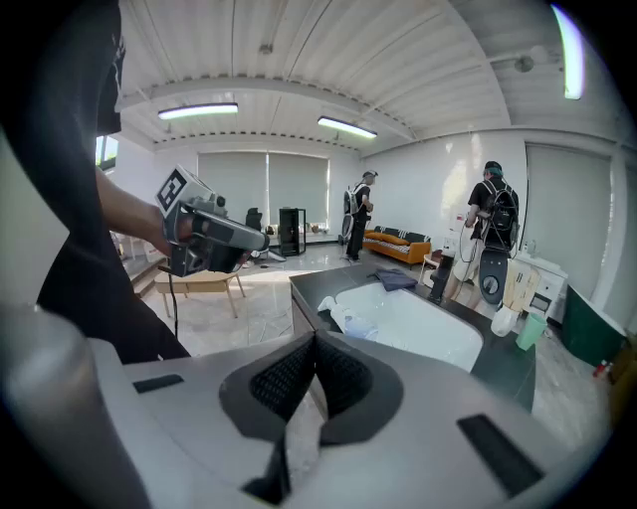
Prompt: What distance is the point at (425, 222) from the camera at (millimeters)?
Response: around 2752 millimeters

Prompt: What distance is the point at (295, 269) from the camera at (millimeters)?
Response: around 2574 millimeters

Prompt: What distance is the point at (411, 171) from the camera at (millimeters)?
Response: around 2806 millimeters

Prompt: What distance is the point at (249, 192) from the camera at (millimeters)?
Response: around 3281 millimeters

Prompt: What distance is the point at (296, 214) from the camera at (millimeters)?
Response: around 3074 millimeters

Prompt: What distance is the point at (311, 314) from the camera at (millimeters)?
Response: around 430 millimeters

